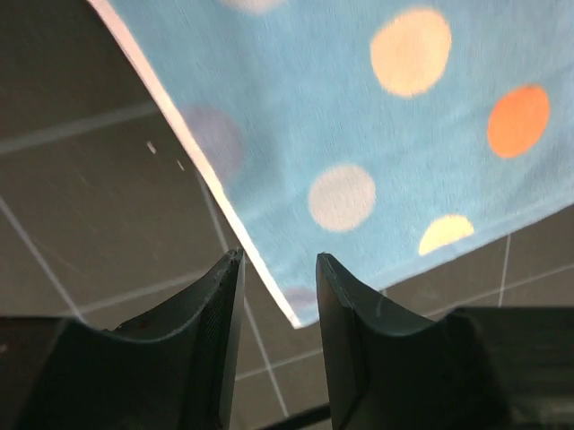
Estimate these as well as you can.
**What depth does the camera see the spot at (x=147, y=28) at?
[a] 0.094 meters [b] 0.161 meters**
[b]

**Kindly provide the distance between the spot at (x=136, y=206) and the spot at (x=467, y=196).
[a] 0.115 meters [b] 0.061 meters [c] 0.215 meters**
[c]

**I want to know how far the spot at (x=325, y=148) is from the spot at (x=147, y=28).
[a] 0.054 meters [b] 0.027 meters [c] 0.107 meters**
[c]

